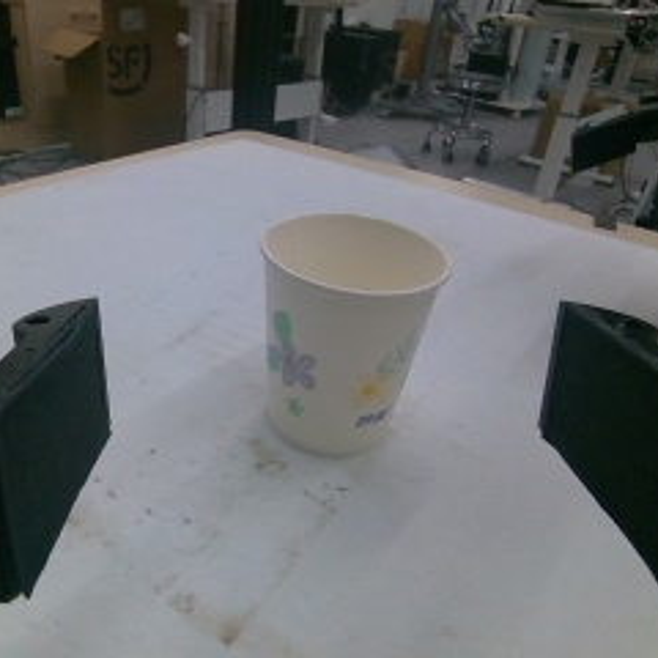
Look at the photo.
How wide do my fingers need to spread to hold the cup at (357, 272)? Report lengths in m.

roughly 0.057 m

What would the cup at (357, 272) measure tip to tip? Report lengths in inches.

roughly 3.9 in

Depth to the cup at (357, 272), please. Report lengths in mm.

roughly 255 mm

